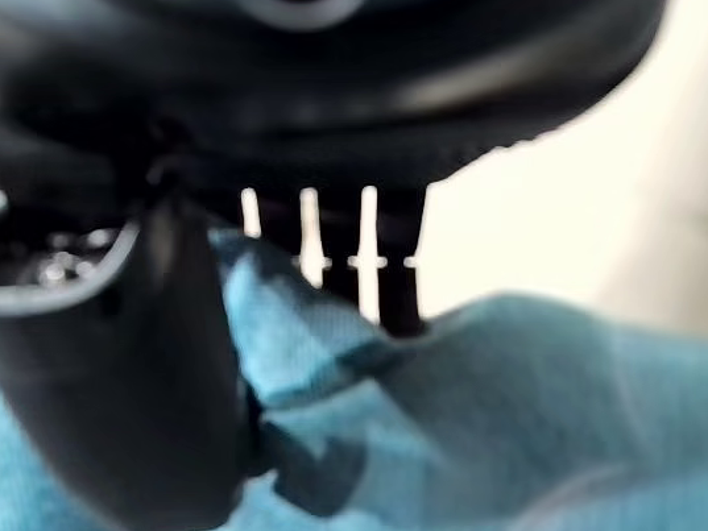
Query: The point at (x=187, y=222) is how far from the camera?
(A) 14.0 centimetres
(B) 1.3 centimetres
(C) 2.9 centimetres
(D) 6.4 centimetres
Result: (D) 6.4 centimetres
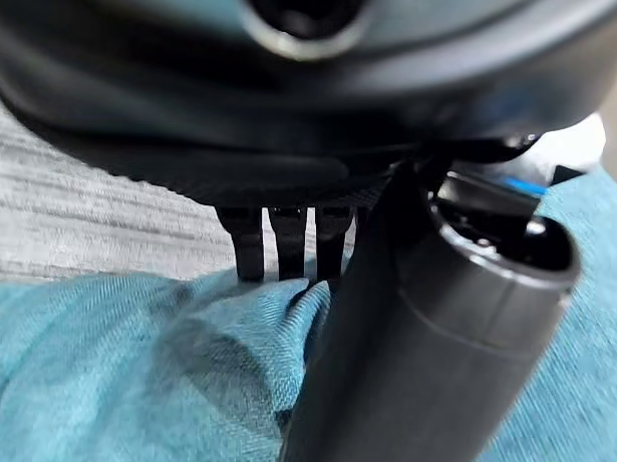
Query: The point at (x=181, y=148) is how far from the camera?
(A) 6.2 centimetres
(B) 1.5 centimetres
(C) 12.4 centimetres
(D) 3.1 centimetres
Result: (A) 6.2 centimetres
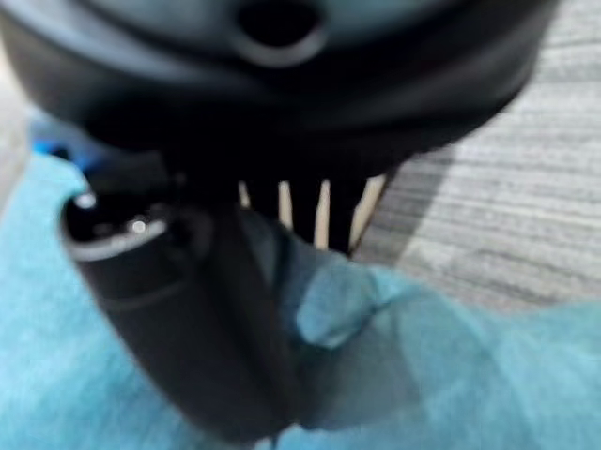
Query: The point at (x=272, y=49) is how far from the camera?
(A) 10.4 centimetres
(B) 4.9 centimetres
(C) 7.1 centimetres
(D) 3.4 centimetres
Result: (B) 4.9 centimetres
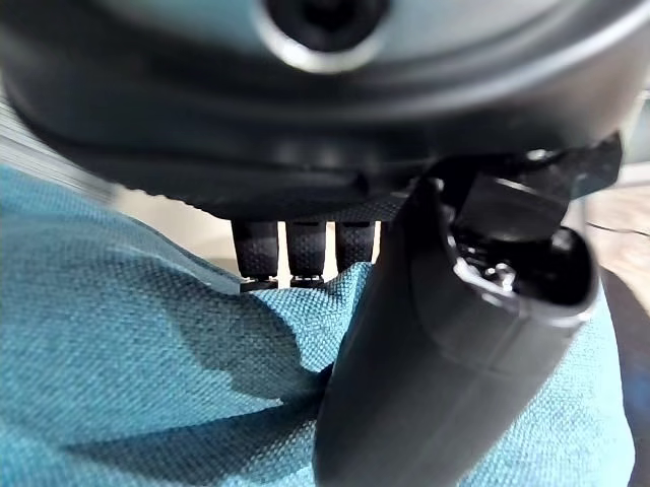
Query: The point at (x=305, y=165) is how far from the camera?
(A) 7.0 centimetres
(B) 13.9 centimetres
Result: (A) 7.0 centimetres
